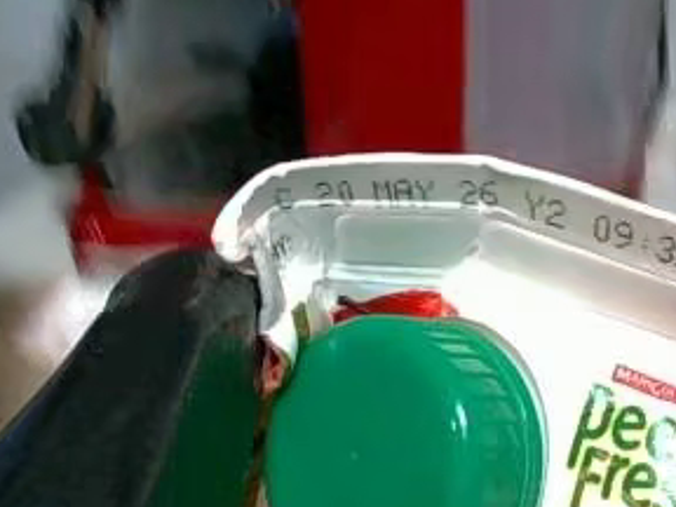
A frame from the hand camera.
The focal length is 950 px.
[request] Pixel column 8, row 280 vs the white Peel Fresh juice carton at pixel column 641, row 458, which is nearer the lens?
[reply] white Peel Fresh juice carton at pixel column 641, row 458
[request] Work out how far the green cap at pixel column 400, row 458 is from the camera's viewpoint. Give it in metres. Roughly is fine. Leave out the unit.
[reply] 0.08
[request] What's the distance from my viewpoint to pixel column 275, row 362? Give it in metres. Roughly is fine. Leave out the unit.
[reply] 0.09
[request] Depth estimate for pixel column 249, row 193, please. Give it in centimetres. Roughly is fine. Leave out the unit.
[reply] 10
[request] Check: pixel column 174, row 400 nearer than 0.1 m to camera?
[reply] yes
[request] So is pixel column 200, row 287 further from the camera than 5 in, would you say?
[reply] no
